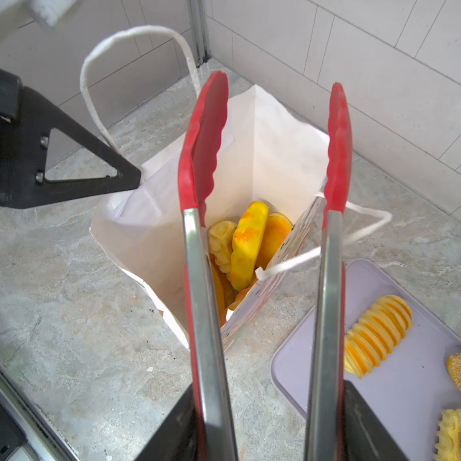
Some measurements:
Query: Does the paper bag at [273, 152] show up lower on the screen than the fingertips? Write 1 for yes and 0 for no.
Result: 0
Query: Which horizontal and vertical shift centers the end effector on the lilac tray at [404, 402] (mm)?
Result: Right: 218 millimeters, then down: 298 millimeters
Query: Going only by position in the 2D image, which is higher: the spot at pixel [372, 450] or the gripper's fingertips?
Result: The gripper's fingertips
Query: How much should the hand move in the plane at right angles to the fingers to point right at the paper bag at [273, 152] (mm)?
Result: Right: 9 millimeters, then up: 45 millimeters
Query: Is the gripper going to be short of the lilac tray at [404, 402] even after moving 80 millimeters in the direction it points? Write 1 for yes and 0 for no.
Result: 1
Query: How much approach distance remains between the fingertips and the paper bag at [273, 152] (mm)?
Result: 260 millimeters
